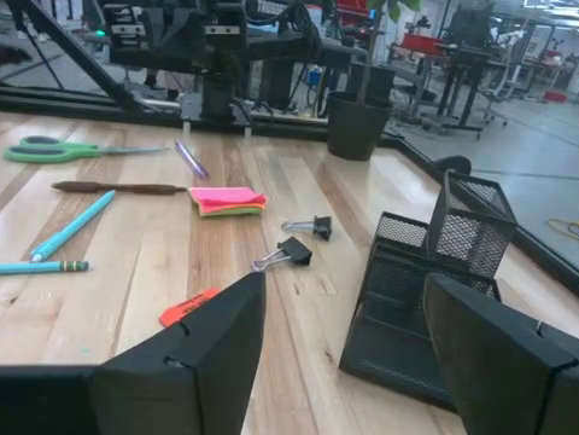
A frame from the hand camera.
Q1. How far is point (268, 293) from me, looking through this camera? Roughly is fine.
A1. I'd estimate 0.34 metres.

Q2. How far is point (484, 400) from me, looking through this camera? Roughly is fine.
A2. I'd estimate 0.07 metres.

Q3. How far is point (414, 387) from me, looking through this camera? Roughly is fine.
A3. I'd estimate 0.26 metres.

Q4. How far is point (574, 249) from me, looking through this camera? Roughly is fine.
A4. I'd estimate 2.51 metres.

Q5. How far is point (460, 351) from me, looking through this camera? Roughly is fine.
A5. I'd estimate 0.08 metres.

Q6. How far is point (306, 120) from me, looking through this camera? Roughly is fine.
A6. I'd estimate 0.81 metres.

